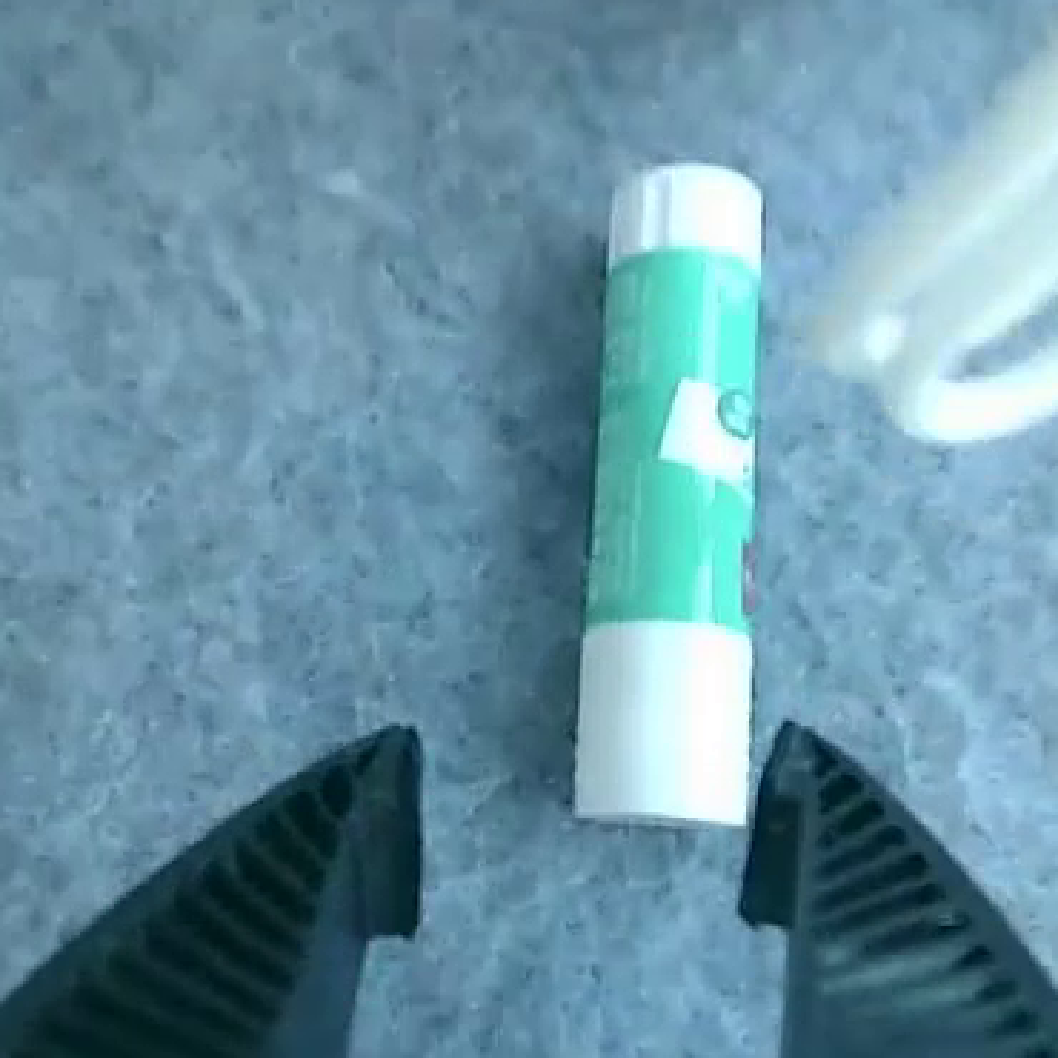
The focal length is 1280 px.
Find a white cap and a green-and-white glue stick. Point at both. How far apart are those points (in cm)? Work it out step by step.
White cap: at (681, 204), depth ≈ 16.4 cm
Green-and-white glue stick: at (667, 641), depth ≈ 14.7 cm
Offset across the image ≈ 5.4 cm
Depth offset = 16.4 − 14.7 = 1.7 cm
Straight-line distance = √(offset across the image² + depth offset²) = √(5.4² + 1.7²) = 5.7 cm
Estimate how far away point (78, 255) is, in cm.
17.9
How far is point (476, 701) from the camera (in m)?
0.16
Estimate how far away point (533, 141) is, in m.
0.18
